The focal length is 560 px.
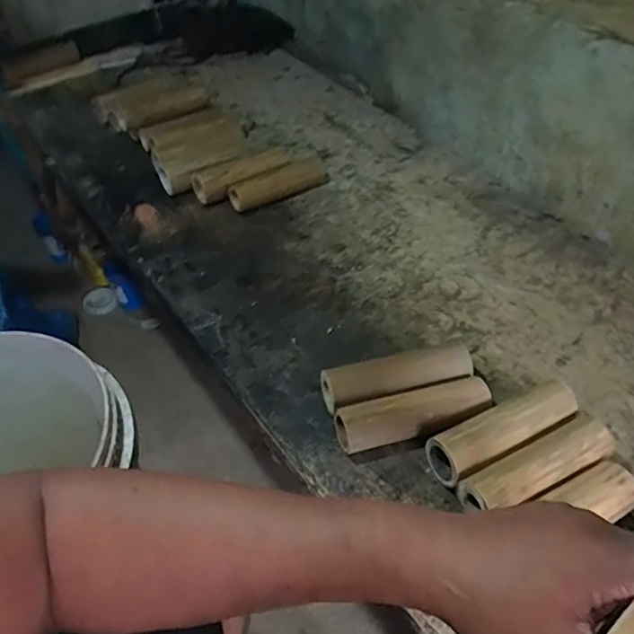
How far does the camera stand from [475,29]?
102.6cm

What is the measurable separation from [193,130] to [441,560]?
39.62 inches

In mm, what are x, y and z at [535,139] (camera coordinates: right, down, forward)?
(394, -319, 1012)

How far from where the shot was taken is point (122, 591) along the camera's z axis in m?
0.293

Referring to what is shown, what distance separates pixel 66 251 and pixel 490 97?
1198mm

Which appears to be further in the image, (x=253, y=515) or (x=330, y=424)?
(x=330, y=424)

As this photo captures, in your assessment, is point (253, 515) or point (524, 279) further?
point (524, 279)

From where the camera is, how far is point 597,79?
88.4 cm

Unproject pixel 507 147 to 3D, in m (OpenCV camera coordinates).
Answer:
(0.366, -0.324, 1.077)

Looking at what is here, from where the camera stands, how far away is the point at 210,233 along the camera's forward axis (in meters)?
0.953

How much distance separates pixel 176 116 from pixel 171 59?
283 mm

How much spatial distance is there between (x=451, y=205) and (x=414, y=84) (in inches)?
14.11

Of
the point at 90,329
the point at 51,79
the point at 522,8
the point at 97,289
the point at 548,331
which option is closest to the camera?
the point at 548,331

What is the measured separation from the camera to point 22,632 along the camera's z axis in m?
0.286

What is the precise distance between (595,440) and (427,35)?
869mm

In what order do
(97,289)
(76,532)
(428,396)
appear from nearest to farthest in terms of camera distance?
(76,532), (428,396), (97,289)

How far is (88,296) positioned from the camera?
1.556m

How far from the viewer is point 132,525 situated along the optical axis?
0.305 m

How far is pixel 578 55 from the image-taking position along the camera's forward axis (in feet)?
2.928

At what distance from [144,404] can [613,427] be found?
109.0cm

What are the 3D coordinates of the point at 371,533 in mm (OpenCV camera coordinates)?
(29, 114, 296)

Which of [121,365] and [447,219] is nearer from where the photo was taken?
[447,219]

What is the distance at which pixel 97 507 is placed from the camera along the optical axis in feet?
1.028
